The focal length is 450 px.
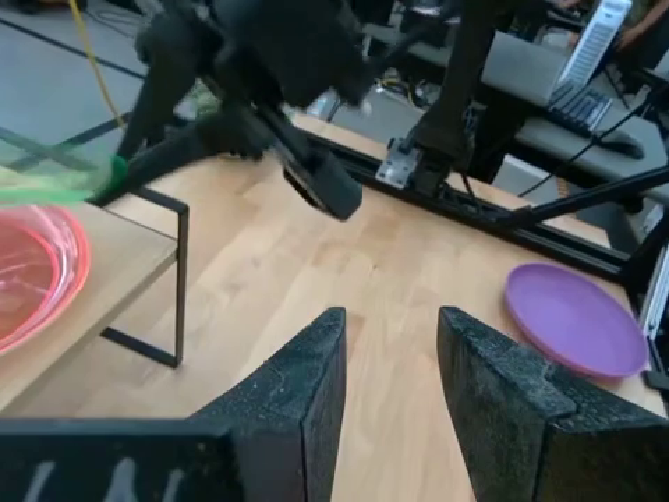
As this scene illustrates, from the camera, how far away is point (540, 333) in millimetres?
560

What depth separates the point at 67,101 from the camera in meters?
2.392

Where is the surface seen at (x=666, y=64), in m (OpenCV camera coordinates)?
(2.927, -1.639, 3.814)

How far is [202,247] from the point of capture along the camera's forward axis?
544mm

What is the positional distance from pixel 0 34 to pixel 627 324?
351.8cm

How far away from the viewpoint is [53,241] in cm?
28.7

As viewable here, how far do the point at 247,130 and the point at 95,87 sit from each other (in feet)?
9.280

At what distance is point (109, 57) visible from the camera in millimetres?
2926

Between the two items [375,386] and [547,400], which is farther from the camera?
[375,386]

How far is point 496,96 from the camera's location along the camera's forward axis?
94.4 cm

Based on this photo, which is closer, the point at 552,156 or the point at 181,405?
the point at 181,405

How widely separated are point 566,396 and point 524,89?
3.323 ft

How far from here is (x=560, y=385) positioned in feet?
0.216

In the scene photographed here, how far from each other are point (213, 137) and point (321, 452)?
17.4cm

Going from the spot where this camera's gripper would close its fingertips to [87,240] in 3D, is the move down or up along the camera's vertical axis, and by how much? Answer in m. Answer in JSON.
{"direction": "up", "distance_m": 0.027}

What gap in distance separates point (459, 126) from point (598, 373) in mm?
373

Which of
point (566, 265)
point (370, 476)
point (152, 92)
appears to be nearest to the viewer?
point (152, 92)

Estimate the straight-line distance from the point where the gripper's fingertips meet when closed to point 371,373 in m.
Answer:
0.368

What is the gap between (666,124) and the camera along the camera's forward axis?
10.739 ft

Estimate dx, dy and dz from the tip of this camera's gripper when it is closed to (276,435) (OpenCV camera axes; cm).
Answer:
(-2.1, -0.1, -6.1)

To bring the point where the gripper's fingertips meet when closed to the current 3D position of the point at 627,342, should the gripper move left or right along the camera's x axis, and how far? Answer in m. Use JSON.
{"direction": "right", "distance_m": 0.379}

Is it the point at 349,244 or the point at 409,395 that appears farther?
the point at 349,244

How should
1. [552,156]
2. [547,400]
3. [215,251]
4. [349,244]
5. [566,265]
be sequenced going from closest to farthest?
[547,400] → [215,251] → [349,244] → [566,265] → [552,156]

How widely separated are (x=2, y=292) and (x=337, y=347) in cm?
25.2

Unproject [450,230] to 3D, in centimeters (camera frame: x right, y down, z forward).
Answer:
(18.6, -3.2, 71.2)

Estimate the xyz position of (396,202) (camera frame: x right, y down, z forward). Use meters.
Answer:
(0.102, -0.078, 0.735)

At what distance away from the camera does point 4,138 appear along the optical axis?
32.6 centimetres
